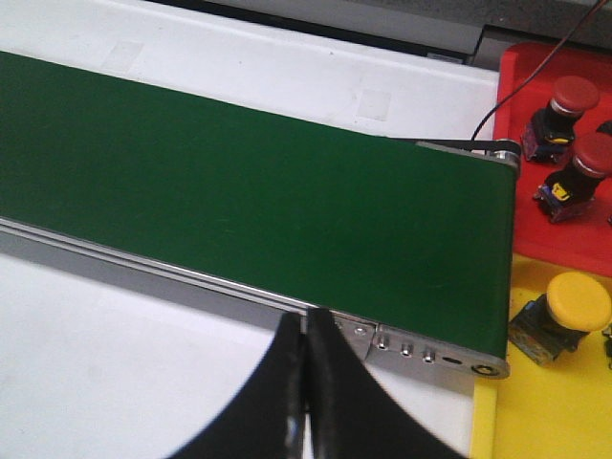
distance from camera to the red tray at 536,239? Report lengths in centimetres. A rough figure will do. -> Maybe 40 cm.
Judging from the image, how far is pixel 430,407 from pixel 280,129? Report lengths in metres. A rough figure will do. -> 0.23 m
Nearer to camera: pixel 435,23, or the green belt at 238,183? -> Should be the green belt at 238,183.
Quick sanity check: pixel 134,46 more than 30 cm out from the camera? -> Yes
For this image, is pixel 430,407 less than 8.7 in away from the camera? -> No
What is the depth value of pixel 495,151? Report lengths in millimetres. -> Estimated at 363 mm.
